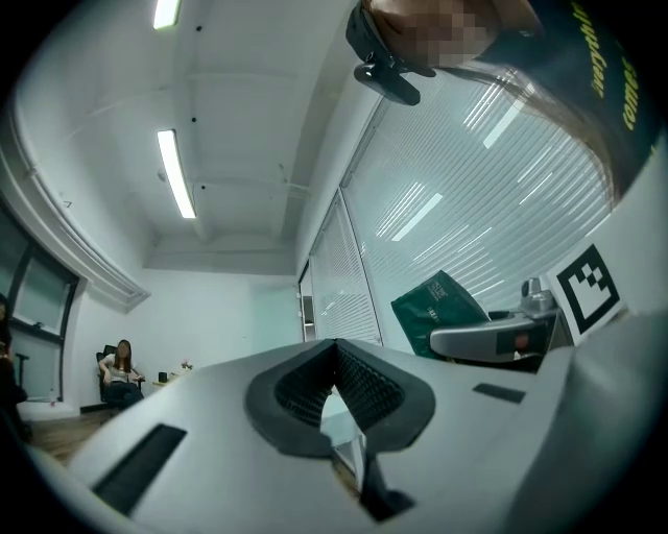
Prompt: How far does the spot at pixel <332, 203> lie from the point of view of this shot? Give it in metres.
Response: 1.46

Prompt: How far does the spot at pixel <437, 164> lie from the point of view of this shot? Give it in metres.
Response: 0.50

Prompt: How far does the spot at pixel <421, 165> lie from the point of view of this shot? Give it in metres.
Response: 0.58

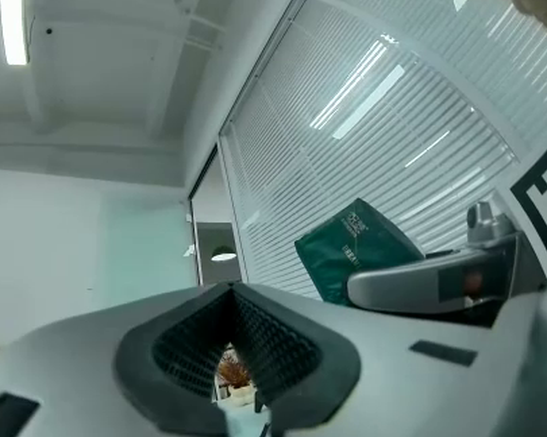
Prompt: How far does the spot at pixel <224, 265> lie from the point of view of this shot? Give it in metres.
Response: 4.54

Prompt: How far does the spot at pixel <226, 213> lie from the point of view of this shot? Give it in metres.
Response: 2.53

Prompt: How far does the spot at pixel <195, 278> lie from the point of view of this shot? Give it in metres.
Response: 1.86

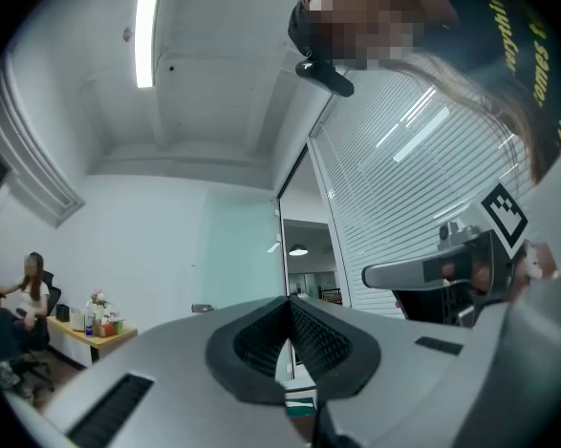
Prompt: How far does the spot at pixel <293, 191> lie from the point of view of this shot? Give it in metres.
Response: 2.33

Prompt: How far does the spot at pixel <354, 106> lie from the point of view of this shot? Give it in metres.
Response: 0.71

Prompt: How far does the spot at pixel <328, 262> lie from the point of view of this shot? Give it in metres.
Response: 4.54

